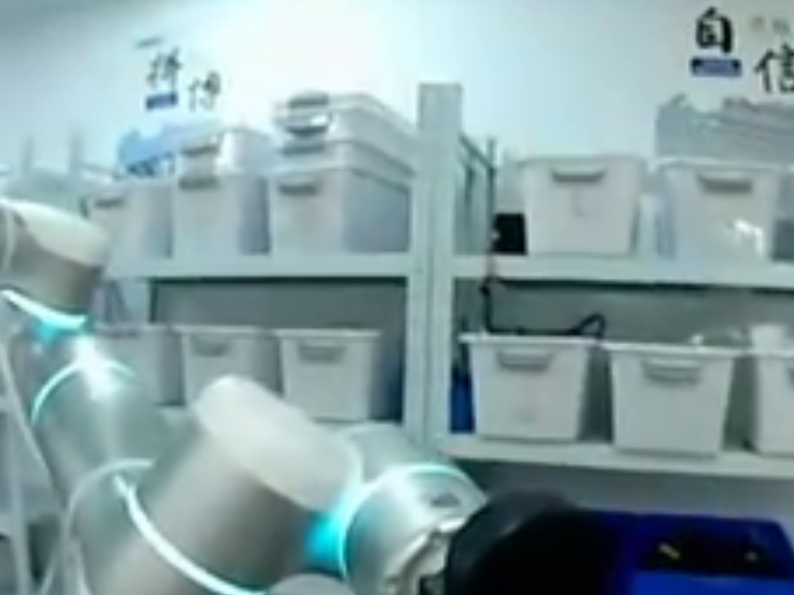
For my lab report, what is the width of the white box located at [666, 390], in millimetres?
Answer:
243 millimetres.
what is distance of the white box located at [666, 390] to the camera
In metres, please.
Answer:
1.510 metres.
